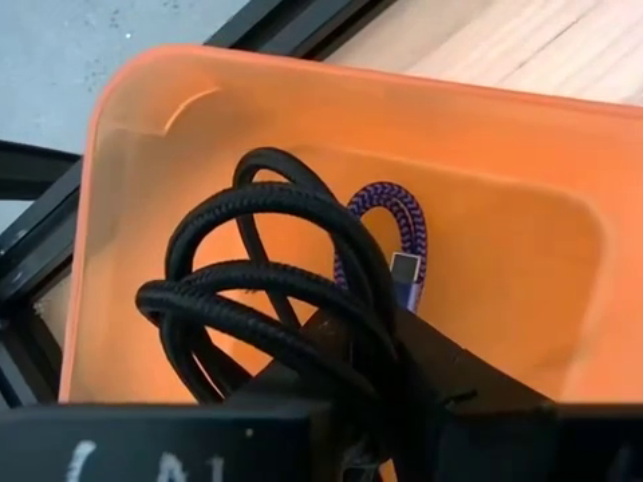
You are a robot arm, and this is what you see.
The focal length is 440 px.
Q1. Which is the far one, the spot at x=595, y=392 or the black coil at x=352, y=340?
A1. the spot at x=595, y=392

Q2. The spot at x=615, y=344 — depth?
A2. around 12.1cm

